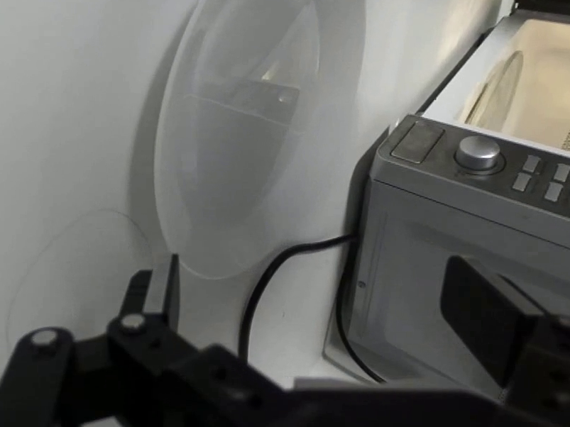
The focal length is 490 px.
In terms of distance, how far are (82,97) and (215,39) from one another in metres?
0.076

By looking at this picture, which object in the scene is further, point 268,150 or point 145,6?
point 268,150

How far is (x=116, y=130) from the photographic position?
186 mm

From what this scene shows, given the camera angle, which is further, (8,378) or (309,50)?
(309,50)

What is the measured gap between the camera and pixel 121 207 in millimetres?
204

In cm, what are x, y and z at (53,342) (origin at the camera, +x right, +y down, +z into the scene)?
(-5.0, 2.8, 9.9)

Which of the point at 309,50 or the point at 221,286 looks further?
the point at 221,286

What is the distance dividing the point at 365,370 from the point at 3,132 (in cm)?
57.1

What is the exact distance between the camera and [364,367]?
0.635 m

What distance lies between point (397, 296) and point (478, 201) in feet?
0.517

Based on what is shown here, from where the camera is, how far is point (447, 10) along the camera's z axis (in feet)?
1.691

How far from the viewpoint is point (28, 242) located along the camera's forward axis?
16.8 centimetres

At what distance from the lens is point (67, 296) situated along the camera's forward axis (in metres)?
0.196

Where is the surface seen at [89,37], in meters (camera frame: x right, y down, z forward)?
(-0.067, -0.061, 0.159)

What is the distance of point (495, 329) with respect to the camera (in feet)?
0.455

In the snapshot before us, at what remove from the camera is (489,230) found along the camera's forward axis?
42.2 centimetres

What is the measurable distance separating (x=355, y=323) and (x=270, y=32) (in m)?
0.425
